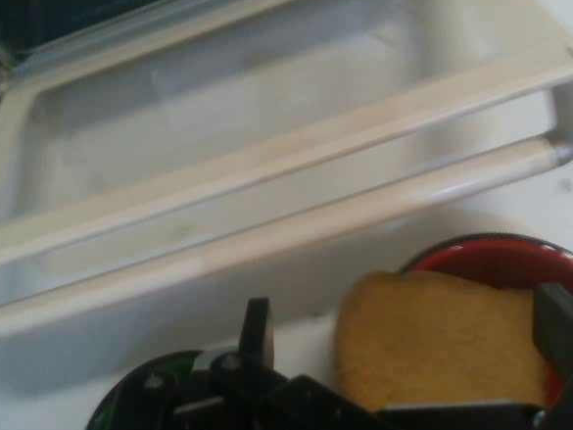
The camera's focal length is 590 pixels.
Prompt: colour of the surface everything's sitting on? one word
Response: White

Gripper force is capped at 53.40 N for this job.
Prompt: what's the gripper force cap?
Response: The gripper force is capped at 53.40 N.

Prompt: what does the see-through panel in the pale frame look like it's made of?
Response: glass or clear plastic

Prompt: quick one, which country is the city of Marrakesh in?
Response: Morocco

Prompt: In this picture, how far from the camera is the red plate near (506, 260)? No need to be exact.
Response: 35 centimetres

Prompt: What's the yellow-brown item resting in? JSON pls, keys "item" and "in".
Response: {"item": "yellow-brown item", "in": "red dish with a dark rim"}

